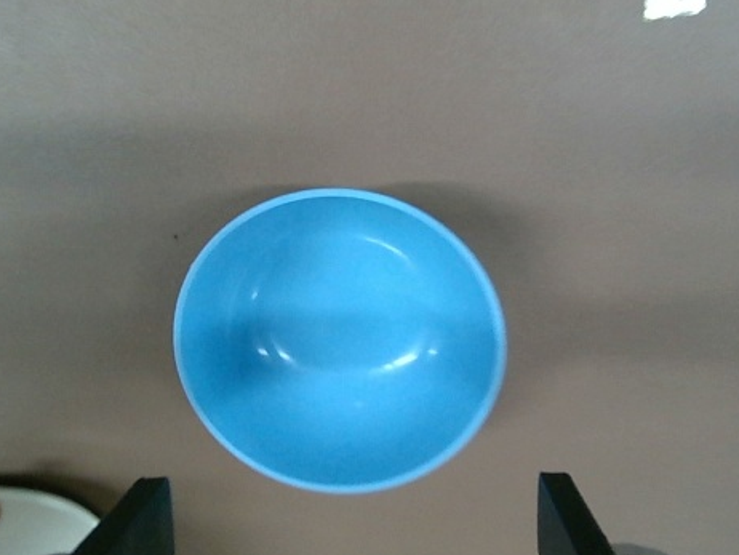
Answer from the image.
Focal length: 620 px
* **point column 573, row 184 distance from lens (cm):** 29
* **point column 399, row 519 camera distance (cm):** 35
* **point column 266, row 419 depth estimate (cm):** 29
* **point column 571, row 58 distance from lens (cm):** 27
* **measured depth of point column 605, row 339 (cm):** 31
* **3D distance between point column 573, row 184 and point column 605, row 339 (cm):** 8
